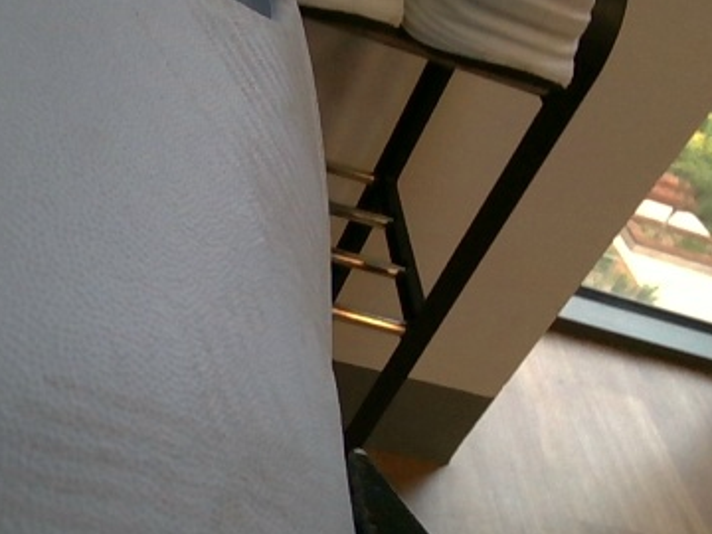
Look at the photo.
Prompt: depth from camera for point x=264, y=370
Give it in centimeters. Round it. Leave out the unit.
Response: 7

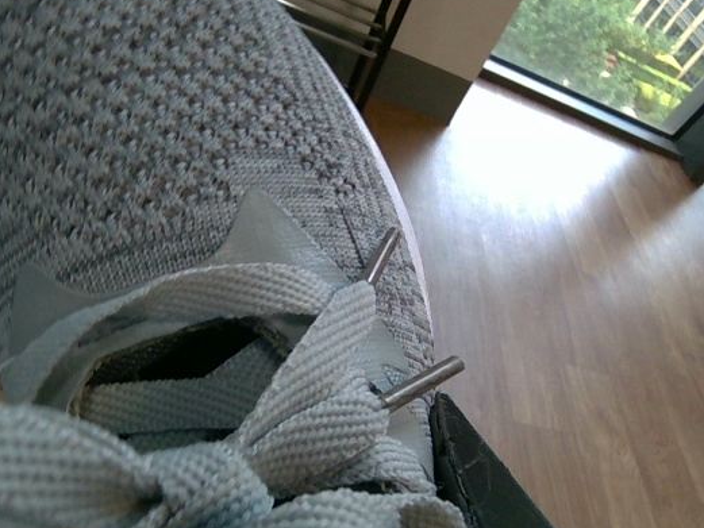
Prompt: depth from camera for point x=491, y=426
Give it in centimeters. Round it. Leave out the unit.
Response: 71

